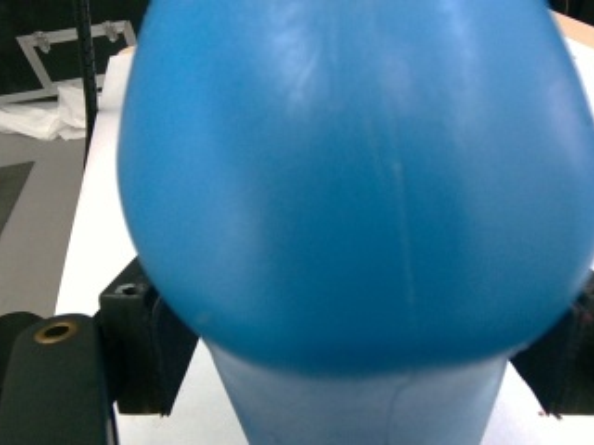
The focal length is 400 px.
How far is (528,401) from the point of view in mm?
169

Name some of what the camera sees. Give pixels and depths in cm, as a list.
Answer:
- bottle [364, 186]: 4.0 cm

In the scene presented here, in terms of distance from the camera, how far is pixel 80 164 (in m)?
1.565

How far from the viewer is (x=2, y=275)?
1.178m

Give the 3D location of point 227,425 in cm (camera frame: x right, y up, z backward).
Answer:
(-3.0, -8.8, -17.4)

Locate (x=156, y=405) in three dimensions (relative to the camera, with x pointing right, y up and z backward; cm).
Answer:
(-2.6, -3.4, -7.5)

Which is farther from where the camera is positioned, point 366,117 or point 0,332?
point 0,332

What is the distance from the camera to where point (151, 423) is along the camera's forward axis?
0.585ft

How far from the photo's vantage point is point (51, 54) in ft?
5.422

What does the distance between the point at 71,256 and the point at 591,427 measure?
11.35 inches

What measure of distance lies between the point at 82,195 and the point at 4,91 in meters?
1.877

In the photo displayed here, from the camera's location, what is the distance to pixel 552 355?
2.88 inches

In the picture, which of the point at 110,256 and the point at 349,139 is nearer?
the point at 349,139

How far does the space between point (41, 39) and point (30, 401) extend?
1.965 meters

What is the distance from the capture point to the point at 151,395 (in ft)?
0.245

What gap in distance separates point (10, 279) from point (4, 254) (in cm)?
11.7

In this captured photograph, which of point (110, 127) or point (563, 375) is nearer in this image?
point (563, 375)

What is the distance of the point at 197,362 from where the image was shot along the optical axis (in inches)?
7.77
